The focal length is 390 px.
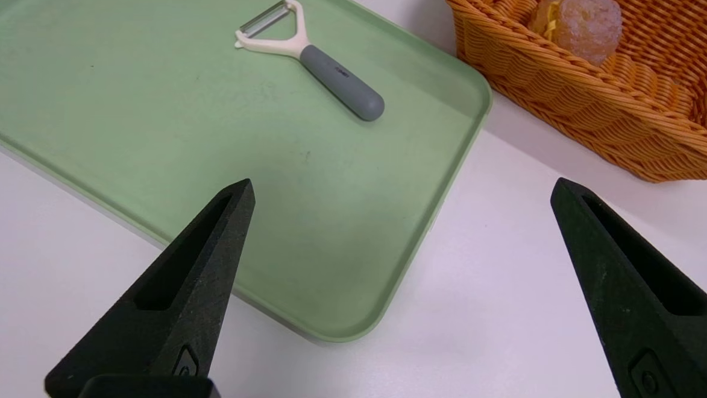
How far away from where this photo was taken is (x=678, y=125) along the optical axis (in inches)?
10.19

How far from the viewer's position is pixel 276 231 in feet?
0.922

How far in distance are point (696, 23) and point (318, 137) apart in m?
0.365

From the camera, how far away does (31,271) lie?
25.4 cm

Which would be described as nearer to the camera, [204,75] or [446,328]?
[446,328]

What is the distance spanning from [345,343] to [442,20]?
31.6 cm

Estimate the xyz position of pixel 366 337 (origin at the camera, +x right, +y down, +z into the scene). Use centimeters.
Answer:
(0.9, 9.4, 26.2)

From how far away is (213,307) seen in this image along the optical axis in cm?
8.7

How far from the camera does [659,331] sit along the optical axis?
0.068 metres

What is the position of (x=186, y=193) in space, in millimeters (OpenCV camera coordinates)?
(-119, -4, 284)

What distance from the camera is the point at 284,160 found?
30.4cm

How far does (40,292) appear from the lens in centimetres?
25.0

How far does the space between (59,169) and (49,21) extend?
13.8 cm

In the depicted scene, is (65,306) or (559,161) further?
(559,161)

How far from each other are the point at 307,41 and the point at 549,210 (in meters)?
0.249

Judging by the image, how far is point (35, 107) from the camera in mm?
296

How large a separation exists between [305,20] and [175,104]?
0.140 metres

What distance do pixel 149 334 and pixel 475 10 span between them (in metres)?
0.287

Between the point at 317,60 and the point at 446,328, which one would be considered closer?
the point at 446,328

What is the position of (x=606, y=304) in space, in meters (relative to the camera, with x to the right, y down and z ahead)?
(0.057, 0.024, 0.085)

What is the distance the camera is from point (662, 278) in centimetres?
7.8
